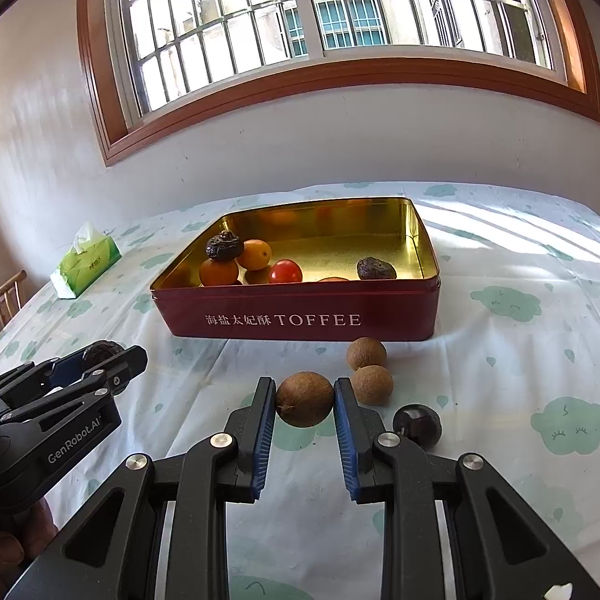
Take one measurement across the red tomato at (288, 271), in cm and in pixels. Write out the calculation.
Physical size ≈ 2.8 cm
Edges: (270, 271), (301, 271)
Apparent size = 301 − 270 = 31 px
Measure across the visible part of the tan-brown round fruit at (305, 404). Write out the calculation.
Physical size ≈ 2.4 cm
Edges: (305, 371), (305, 427)
Apparent size = 427 − 371 = 56 px
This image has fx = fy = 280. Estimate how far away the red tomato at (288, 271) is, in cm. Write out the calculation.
Distance from the camera = focal length × physical size / apparent size = 280 × 2.8 / 31 = 25.3 cm
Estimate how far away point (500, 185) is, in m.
0.509
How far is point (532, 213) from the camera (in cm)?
33.1
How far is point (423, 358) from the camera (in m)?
0.178
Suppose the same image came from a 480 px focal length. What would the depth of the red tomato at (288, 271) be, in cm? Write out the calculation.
Distance from the camera = focal length × physical size / apparent size = 480 × 2.8 / 31 = 43.4 cm
